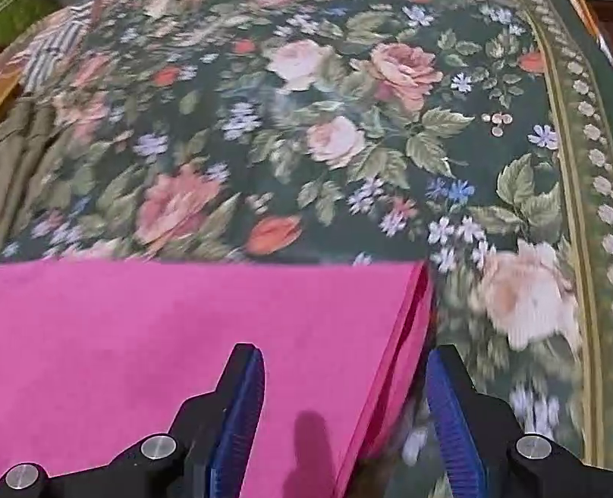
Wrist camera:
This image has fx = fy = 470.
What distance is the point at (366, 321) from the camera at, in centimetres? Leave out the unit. 18.2
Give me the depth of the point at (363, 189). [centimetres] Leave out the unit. 25.5
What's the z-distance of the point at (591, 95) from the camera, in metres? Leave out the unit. 0.247
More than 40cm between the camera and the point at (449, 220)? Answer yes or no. no
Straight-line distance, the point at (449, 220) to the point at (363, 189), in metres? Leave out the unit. 0.051
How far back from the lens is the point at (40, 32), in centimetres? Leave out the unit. 94.9
